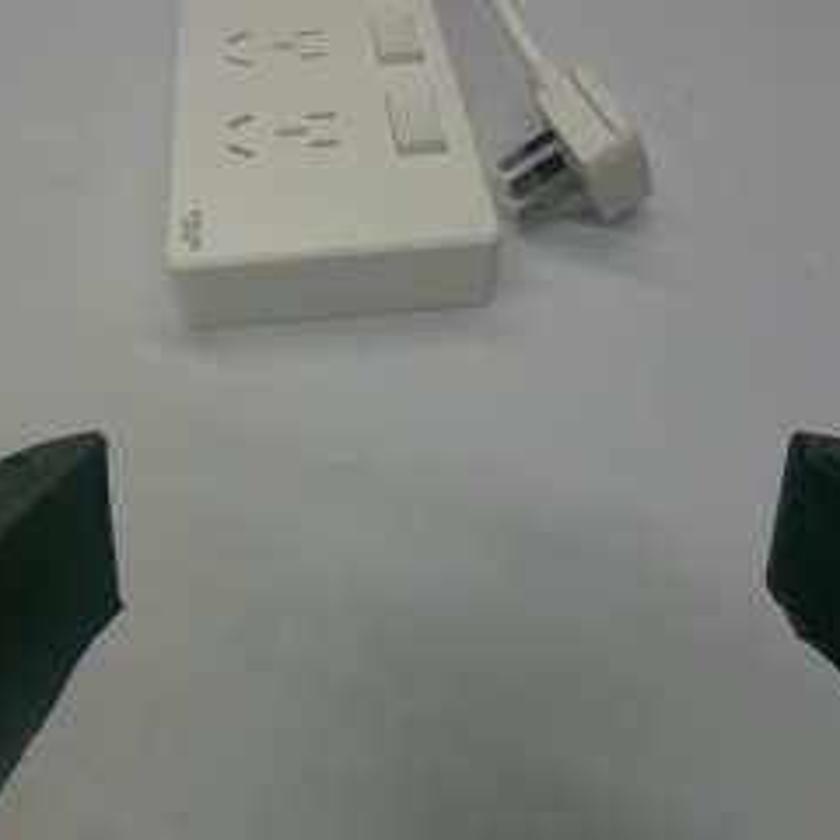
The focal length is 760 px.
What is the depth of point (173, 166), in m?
0.208
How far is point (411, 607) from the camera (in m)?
0.165
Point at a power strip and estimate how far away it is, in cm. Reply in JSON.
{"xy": [330, 211], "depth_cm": 19.8}
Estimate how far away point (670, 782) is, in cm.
14.6
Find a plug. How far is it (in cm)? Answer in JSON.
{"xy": [596, 166], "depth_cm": 20.4}
